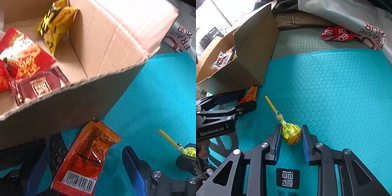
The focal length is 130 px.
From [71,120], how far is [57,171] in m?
0.052

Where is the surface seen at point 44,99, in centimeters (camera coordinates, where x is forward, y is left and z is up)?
(4.4, 1.9, 0.0)

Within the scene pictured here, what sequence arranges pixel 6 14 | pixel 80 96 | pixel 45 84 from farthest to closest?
pixel 6 14, pixel 45 84, pixel 80 96

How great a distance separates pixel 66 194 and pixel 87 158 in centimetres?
3.9

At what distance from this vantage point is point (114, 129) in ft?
0.456

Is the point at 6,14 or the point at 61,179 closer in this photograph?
the point at 61,179

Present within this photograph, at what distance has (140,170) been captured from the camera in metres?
0.078

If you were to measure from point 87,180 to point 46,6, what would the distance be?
0.283m

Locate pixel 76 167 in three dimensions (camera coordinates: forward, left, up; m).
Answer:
(0.105, 0.018, -0.061)

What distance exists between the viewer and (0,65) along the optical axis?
0.375 ft

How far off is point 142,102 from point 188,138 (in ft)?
0.326

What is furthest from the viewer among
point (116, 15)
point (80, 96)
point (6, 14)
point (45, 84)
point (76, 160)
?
point (6, 14)

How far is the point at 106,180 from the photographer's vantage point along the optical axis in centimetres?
11.0

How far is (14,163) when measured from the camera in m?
0.093

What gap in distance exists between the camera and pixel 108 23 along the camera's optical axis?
0.319 feet

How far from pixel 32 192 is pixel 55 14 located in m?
0.179

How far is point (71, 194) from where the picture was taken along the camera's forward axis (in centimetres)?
9.1

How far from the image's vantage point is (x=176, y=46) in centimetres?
30.4

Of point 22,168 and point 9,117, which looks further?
point 22,168

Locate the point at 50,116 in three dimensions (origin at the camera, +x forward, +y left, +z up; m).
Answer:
(0.066, 0.025, -0.010)

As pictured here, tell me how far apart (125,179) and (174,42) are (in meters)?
0.356

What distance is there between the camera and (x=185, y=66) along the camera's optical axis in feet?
0.814

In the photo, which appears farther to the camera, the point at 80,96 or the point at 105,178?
the point at 105,178
